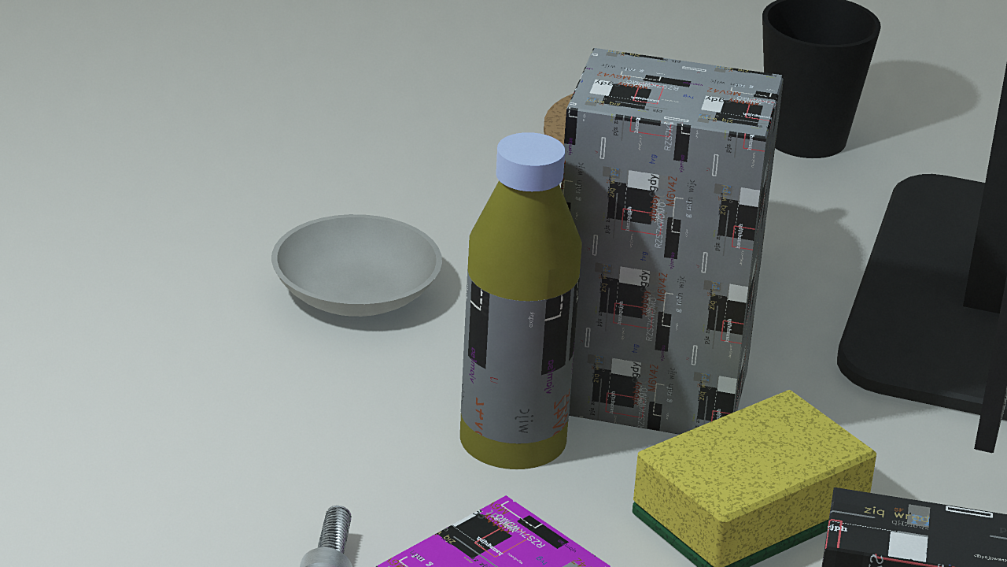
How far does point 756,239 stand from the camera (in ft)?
3.609

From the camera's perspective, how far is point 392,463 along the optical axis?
1118 mm

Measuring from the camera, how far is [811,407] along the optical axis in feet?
3.644

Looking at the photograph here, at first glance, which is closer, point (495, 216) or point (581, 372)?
point (495, 216)

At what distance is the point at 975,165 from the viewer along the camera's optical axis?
138.8 cm

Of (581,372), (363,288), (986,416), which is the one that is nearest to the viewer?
(986,416)

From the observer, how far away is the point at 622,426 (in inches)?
45.34

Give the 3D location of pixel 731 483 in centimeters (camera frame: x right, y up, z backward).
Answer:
(10.1, -8.9, -105.8)

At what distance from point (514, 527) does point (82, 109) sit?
0.489m

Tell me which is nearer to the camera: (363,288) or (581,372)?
(581,372)

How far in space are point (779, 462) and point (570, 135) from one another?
0.570ft

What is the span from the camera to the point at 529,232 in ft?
3.468

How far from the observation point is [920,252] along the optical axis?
4.210 ft

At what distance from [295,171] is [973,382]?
401 millimetres

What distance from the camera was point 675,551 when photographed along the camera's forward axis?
1.072 metres

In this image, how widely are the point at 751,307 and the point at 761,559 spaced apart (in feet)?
0.451

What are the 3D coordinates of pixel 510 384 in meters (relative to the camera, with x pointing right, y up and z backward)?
(0.003, -0.046, -1.093)
